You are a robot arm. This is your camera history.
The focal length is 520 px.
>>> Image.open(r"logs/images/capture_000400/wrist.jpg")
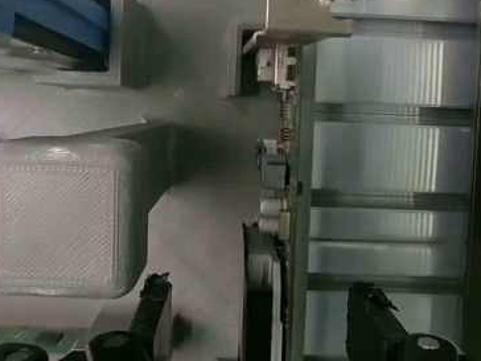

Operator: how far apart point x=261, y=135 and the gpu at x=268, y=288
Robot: 3.4 inches or so.
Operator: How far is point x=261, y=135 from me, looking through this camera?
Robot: 9.2 inches from the camera.
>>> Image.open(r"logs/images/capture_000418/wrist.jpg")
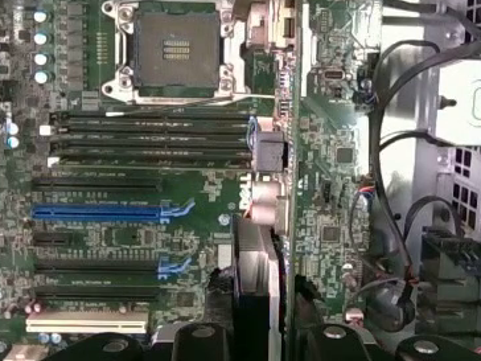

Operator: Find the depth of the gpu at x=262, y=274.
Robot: Depth: 5.6 inches.
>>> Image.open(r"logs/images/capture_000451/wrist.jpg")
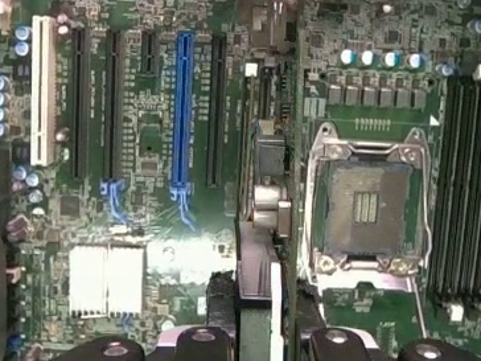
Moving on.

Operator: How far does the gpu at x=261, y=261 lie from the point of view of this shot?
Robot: It's about 5.6 inches away.
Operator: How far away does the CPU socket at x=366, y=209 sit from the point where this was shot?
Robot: The camera is 12.9 inches from the CPU socket at x=366, y=209.
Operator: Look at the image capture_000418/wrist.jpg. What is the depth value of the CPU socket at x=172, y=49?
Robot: Depth: 13.9 inches.
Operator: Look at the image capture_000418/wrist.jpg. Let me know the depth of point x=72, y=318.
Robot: Maybe 15.1 inches.
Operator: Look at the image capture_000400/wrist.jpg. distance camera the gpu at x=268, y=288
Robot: The depth is 6.5 inches.
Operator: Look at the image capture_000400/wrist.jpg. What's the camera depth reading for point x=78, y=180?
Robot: Depth: 3.7 inches.
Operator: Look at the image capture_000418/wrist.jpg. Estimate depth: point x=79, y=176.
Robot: 14.5 inches.
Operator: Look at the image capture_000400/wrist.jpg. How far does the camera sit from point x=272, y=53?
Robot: 6.4 inches, roughly.
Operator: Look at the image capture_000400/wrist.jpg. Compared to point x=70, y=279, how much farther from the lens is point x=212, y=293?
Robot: by 5.8 inches
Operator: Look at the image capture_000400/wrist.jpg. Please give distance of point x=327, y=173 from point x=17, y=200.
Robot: I get 6.7 inches.
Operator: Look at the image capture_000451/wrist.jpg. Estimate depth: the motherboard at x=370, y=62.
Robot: It's 12.2 inches away.
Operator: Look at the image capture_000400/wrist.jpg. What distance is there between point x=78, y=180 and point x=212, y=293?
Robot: I'd say 6.3 inches.
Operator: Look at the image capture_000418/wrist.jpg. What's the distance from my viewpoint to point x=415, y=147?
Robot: Looks like 15.4 inches.
